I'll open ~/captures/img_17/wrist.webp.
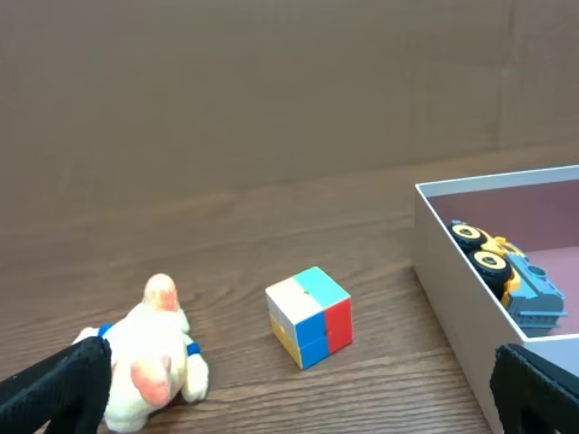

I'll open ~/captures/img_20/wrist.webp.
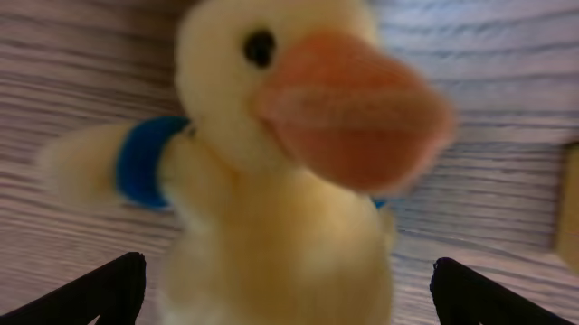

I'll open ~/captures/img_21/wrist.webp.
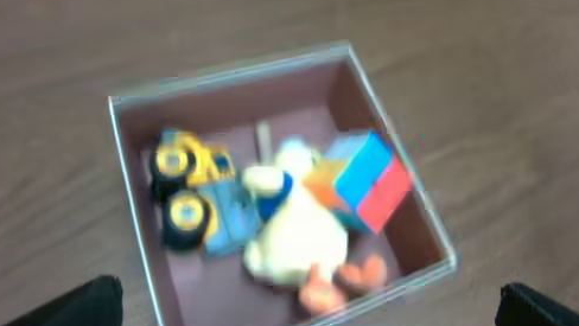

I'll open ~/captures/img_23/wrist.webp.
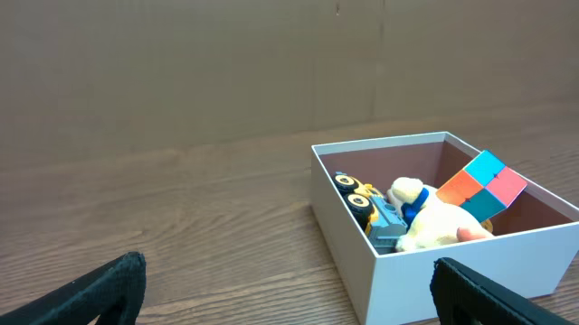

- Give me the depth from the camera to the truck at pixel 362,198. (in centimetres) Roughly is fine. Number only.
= 31
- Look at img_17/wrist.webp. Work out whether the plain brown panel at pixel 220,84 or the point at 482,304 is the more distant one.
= plain brown panel at pixel 220,84
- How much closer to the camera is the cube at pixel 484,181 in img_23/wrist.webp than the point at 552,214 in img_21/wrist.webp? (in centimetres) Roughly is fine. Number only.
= 11
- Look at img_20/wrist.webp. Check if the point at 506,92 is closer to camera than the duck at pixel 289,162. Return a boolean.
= False
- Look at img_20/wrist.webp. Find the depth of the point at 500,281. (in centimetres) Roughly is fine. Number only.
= 13
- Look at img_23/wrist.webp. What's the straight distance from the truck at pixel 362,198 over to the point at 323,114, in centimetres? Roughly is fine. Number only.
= 36
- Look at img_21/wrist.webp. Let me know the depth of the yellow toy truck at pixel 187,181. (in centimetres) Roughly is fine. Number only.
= 29
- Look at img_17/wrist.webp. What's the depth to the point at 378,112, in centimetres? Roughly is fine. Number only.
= 58
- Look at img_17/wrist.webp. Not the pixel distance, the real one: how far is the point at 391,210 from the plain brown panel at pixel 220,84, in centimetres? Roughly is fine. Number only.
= 29
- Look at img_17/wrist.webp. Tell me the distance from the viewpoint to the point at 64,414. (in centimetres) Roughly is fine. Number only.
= 8
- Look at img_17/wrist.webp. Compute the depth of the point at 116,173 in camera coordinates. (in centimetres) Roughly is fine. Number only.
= 58
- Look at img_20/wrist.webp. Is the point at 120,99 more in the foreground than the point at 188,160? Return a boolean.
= False
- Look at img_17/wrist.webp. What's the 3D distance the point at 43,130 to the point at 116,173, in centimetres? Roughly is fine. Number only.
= 11
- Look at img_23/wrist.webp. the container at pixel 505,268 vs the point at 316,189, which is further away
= point at 316,189
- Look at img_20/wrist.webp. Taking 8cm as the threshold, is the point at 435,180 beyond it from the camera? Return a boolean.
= True
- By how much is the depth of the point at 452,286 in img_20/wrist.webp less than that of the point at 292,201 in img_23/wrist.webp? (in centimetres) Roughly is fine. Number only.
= 33
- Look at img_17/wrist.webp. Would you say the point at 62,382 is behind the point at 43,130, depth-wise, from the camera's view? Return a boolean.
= False
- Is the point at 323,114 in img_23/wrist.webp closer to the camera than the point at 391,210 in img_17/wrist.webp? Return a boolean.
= False
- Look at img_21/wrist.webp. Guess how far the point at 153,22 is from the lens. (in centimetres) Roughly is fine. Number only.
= 41
